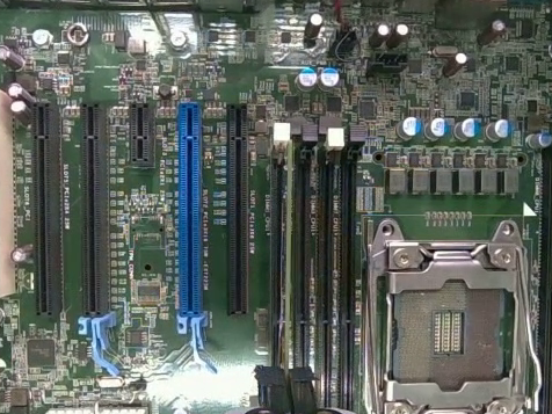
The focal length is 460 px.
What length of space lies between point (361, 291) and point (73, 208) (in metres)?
0.13

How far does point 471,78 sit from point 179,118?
13.3 cm

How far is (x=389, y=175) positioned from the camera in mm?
207

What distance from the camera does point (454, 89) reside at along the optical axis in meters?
0.21

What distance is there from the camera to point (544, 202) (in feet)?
0.70

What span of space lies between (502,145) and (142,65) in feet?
0.55

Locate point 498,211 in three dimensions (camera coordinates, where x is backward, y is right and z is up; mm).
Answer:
(-212, 102, -2)

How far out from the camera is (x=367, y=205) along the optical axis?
0.681 ft

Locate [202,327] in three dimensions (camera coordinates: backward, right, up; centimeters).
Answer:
(-19.5, -3.2, -5.3)

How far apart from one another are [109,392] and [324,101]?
16.2cm

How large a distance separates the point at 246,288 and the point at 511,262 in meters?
0.12

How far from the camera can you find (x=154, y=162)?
0.661ft

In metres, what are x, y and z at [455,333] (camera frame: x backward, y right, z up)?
(-0.206, 0.082, -0.058)

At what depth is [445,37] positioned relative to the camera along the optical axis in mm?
213

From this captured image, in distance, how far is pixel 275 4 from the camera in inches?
8.19

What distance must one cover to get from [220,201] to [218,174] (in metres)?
0.01

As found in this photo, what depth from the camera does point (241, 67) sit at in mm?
206

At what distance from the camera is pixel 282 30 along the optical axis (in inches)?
8.20
